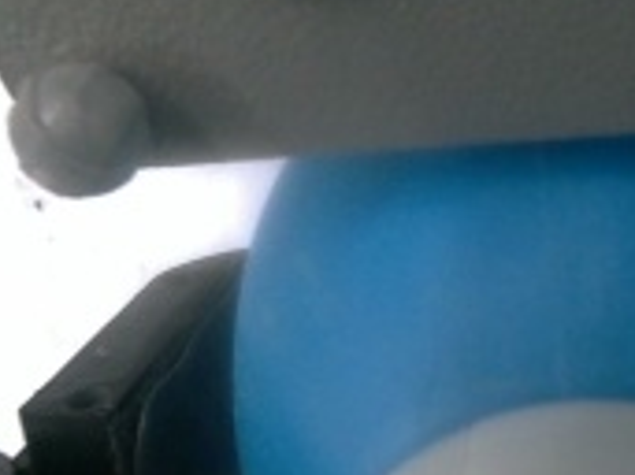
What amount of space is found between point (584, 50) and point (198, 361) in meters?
0.054

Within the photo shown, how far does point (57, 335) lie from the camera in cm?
33.3

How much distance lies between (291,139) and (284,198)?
0.063 feet

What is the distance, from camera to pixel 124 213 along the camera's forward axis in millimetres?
305

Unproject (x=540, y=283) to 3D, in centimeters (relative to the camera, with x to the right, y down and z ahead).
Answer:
(1.8, 0.4, 6.4)

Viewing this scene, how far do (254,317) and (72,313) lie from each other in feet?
0.864

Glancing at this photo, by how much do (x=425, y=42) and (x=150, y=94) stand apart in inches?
0.80

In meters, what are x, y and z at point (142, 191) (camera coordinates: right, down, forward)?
(-0.060, -0.016, 0.300)

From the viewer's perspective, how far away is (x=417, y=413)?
6.5 centimetres

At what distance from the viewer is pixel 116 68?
60mm

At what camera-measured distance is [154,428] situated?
7.9cm

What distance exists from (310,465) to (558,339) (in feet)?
0.082

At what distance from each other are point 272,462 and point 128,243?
0.243 m

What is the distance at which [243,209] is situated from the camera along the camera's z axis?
291 mm

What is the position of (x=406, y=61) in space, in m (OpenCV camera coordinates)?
(0.006, -0.012, 0.056)

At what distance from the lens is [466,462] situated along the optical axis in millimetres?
58

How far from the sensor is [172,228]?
0.302 metres

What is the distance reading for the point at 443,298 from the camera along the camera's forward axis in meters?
0.066
